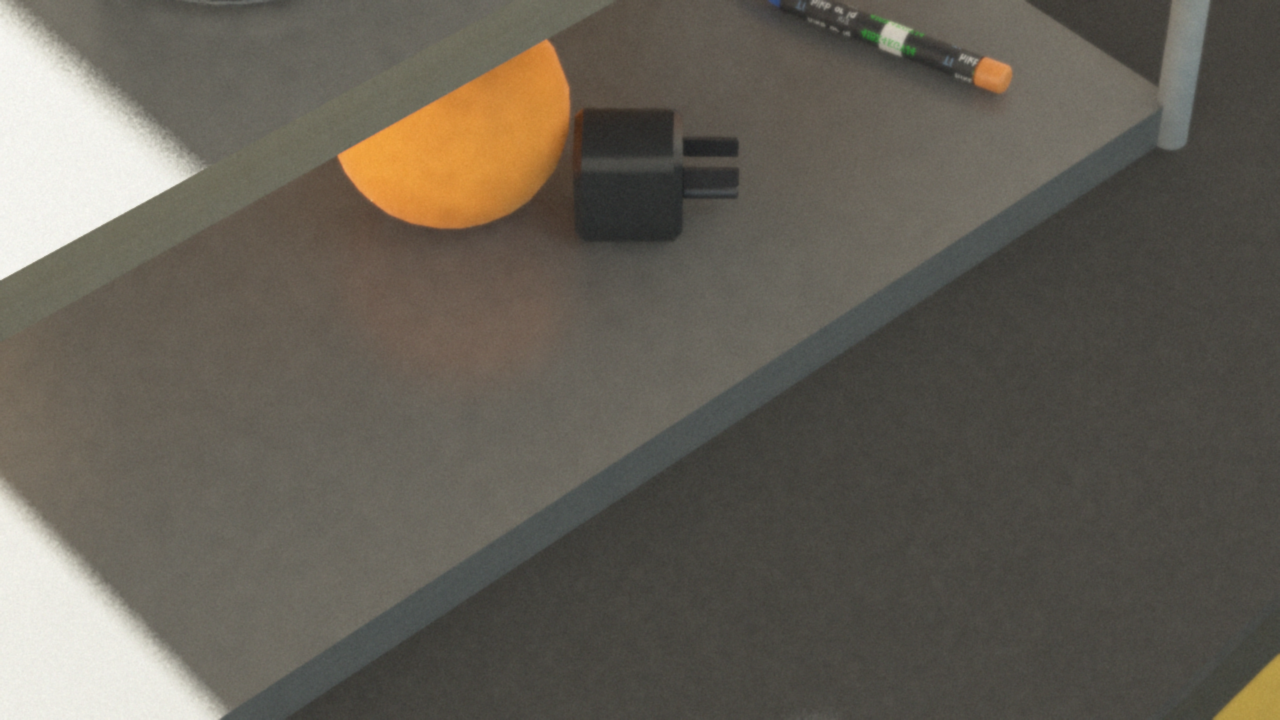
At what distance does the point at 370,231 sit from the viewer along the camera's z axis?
0.842m

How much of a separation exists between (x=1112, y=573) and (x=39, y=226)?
31.3 centimetres

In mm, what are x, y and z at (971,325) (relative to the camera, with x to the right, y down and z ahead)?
(94, -10, 835)

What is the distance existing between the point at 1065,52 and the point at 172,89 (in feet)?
1.166

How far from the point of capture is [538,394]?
2.612ft

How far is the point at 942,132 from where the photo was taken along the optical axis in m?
0.869

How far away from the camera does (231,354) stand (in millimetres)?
808

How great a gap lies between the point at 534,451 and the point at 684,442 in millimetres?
43

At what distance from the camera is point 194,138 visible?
614 mm

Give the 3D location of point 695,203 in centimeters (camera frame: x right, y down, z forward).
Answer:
(1.6, -4.5, 84.9)

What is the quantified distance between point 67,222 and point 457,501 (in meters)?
0.197

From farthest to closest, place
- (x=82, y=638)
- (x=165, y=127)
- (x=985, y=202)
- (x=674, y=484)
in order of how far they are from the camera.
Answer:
(x=985, y=202) > (x=674, y=484) > (x=82, y=638) > (x=165, y=127)

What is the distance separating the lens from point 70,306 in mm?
822

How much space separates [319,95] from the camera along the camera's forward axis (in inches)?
24.54

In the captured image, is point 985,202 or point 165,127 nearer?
point 165,127

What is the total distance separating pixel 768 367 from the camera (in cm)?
80.5

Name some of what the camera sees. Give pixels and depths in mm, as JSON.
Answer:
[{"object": "plug", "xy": [642, 173], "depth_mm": 813}]

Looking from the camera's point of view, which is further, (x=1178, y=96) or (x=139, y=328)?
(x=1178, y=96)
